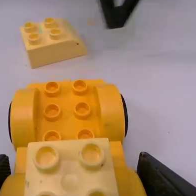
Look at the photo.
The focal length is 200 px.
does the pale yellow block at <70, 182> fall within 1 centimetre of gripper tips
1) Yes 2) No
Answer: 2
